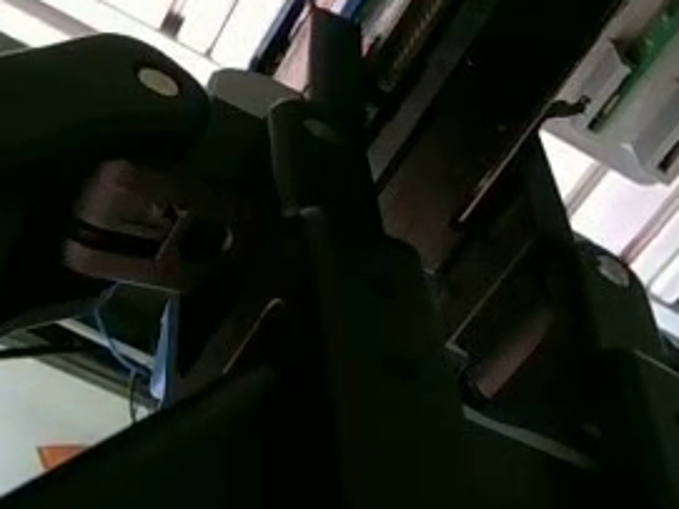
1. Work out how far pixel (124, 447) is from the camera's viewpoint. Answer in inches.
3.0 in
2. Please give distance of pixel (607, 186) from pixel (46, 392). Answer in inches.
45.5 in
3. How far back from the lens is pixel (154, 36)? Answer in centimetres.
43.1 cm
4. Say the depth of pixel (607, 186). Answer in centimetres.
45.3 cm
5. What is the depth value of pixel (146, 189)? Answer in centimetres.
10.6 cm
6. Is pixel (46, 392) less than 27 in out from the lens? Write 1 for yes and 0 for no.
0
